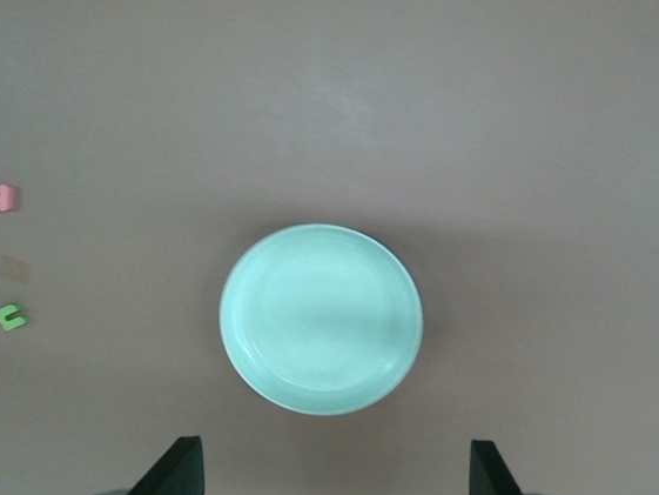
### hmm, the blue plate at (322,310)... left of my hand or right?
left

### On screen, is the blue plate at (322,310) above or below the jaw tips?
above

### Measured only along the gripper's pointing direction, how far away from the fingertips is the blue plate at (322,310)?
305mm

